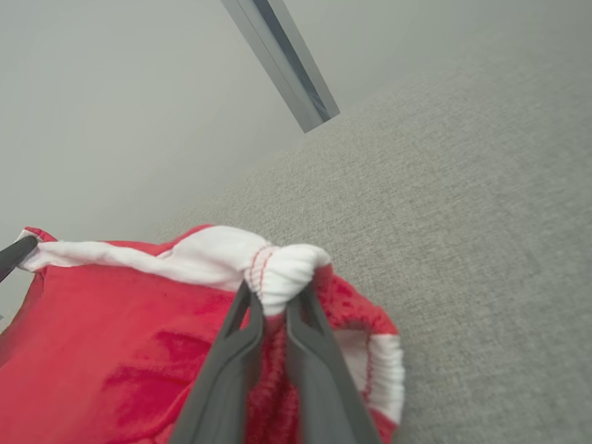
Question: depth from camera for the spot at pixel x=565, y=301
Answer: 9.3 centimeters.

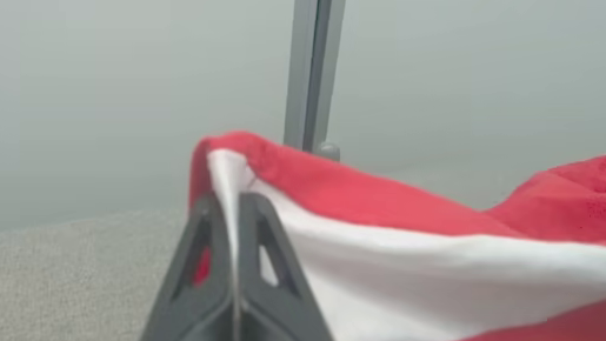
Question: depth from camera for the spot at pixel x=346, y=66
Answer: 74.5 centimeters.

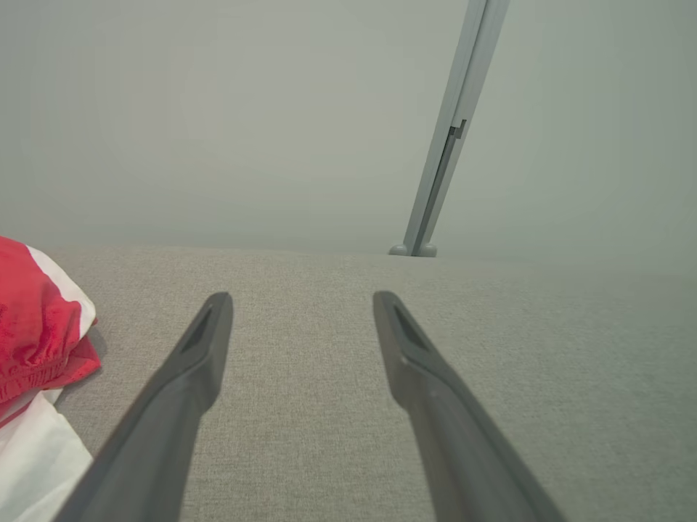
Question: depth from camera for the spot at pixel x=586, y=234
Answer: 89.5 centimeters.

